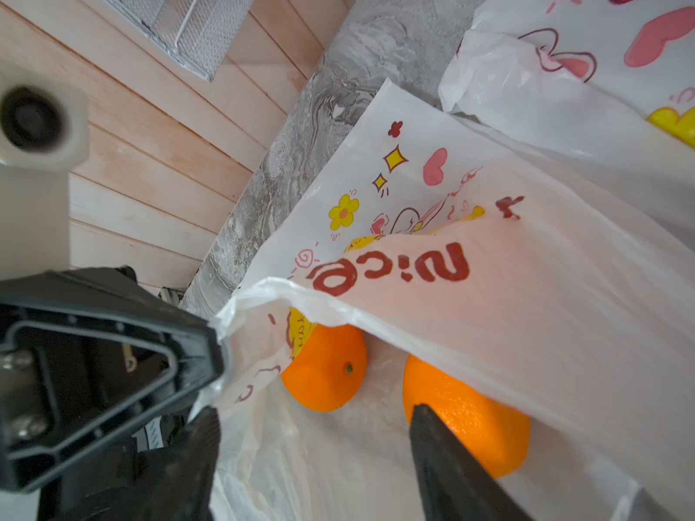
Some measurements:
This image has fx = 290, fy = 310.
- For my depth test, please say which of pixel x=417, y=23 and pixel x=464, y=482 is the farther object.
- pixel x=417, y=23
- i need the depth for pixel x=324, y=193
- 35.5 cm
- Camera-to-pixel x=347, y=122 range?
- 36.9 cm
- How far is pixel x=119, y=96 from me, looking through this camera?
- 36.0 cm
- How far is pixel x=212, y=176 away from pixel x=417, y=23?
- 37.0 cm
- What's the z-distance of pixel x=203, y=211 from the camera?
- 51.1 cm
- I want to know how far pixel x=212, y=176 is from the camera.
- 48.9 cm
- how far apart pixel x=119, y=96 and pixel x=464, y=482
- 51.2 cm
